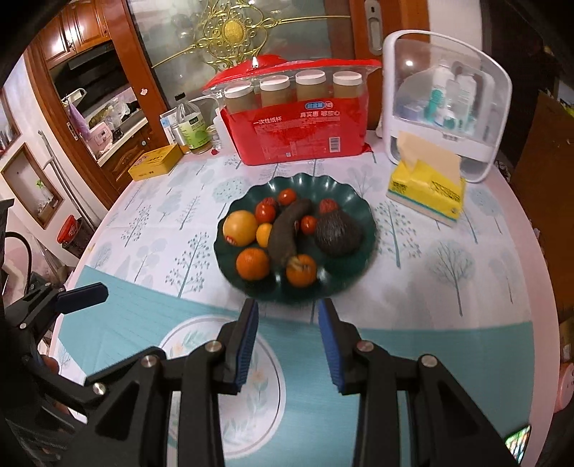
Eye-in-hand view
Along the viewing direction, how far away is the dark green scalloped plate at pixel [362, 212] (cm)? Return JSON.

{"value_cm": 31.5}

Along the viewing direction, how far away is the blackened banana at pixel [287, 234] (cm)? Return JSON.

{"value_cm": 27.9}

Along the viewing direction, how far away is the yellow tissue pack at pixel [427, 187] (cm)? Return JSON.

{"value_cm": 28.4}

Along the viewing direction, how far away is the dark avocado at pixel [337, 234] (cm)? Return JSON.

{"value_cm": 26.1}

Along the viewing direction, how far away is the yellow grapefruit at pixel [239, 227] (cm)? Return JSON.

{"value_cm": 30.6}

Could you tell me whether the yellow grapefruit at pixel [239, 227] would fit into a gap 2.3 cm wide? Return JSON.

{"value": false}

